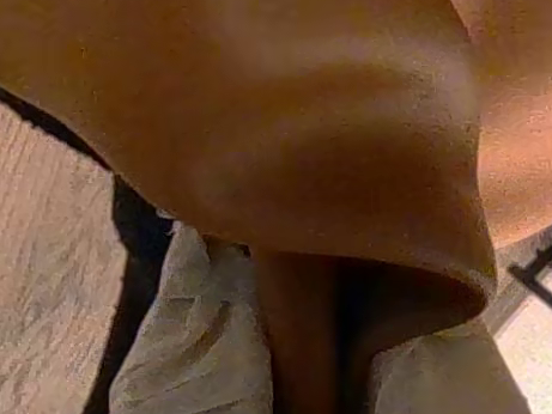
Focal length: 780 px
[request] Say which is nearer to the lens: the spot at pixel (40, 360) or the spot at pixel (42, 162).
[reply] spot at pixel (42, 162)
[request] Distance of the spot at pixel (10, 187) from the lens, in centimetres? Roughly is fine. Digits only.
[reply] 35
[request] Which object, the spot at pixel (74, 308) or the spot at pixel (526, 349), has more distance to the camera?
[reply] spot at pixel (526, 349)
